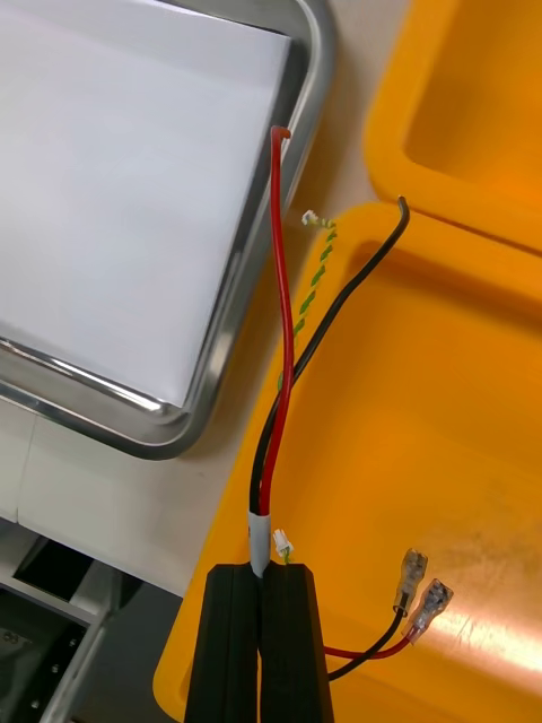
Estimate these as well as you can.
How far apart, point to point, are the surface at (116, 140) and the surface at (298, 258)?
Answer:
Approximately 4.8 inches
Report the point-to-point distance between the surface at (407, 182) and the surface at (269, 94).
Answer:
Approximately 4.2 inches
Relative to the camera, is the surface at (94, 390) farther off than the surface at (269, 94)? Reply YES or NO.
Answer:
YES
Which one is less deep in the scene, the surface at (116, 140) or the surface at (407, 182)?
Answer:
The surface at (407, 182)
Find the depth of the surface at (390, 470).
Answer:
Approximately 10.7 inches
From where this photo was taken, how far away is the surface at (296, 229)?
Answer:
Approximately 9.9 inches
